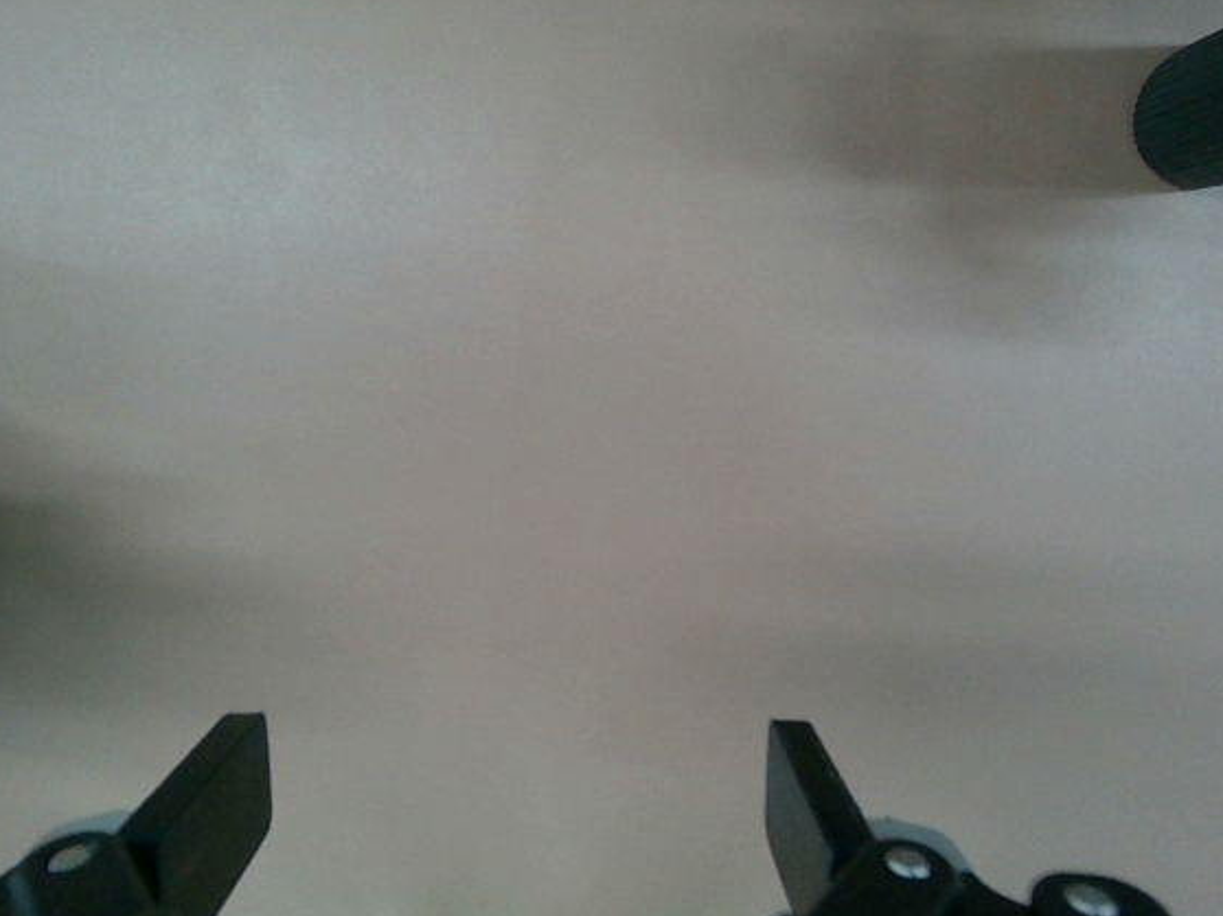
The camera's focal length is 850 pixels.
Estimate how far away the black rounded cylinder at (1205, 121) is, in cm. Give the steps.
Actual size ≈ 9.2 cm
Edge pixels: (1205, 40), (1205, 187)
Size in the image = 187 - 40 = 147 px
Distance = focal length * actual size / size in the image = 850 * 9.2 / 147 = 53.2 cm
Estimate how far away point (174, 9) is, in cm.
58.3
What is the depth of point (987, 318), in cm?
59.5
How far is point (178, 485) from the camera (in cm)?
63.2
